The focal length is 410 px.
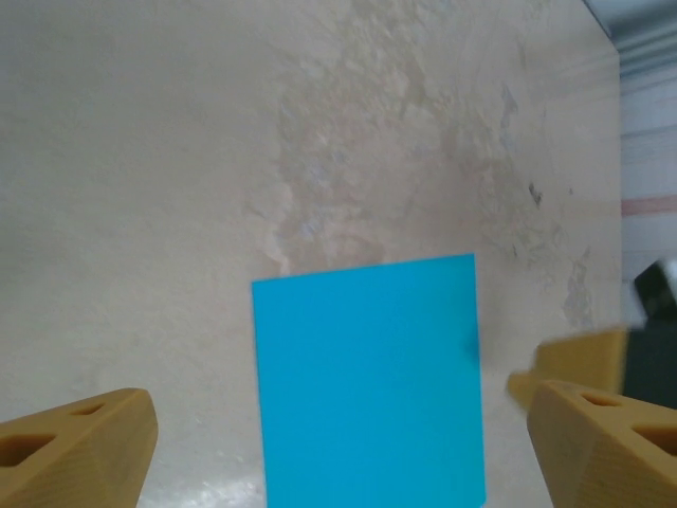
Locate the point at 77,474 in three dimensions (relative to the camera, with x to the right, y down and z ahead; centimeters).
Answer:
(-4.3, 3.8, 6.9)

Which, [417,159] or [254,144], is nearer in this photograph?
[254,144]

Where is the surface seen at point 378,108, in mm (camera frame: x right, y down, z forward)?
(26, -85, 244)

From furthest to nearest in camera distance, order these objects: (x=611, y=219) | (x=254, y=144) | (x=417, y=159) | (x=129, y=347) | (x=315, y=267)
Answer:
1. (x=611, y=219)
2. (x=417, y=159)
3. (x=315, y=267)
4. (x=254, y=144)
5. (x=129, y=347)

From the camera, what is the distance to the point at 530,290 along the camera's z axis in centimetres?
38.7

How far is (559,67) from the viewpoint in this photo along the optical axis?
453 millimetres

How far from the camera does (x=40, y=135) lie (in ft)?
0.433

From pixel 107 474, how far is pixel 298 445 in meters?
0.136

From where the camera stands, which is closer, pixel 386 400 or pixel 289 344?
pixel 289 344

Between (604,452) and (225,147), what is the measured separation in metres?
0.162

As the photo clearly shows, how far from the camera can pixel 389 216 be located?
0.818 feet

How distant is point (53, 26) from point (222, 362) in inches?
5.31

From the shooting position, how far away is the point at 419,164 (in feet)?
0.889

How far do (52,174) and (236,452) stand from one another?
130mm

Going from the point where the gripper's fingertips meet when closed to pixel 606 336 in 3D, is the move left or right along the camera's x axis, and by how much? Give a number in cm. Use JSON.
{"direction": "right", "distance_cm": 11.5}

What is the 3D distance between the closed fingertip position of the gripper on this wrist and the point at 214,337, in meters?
0.092

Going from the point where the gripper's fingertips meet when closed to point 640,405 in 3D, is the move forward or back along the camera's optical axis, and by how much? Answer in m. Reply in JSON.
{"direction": "back", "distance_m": 0.018}

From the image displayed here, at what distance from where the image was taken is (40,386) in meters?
0.130

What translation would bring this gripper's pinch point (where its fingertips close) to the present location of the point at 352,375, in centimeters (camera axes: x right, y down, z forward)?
(0.9, 3.3, 13.2)

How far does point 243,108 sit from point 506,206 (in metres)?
0.258

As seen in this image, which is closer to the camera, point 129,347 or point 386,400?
point 129,347

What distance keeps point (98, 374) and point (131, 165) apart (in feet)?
0.246

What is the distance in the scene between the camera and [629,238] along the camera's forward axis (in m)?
0.651

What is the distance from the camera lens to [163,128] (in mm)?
159

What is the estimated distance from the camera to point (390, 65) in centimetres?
25.4

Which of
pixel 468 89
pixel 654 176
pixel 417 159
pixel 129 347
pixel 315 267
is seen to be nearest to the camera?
pixel 129 347

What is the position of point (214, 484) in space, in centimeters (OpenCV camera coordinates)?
(-5.0, 9.6, 16.9)
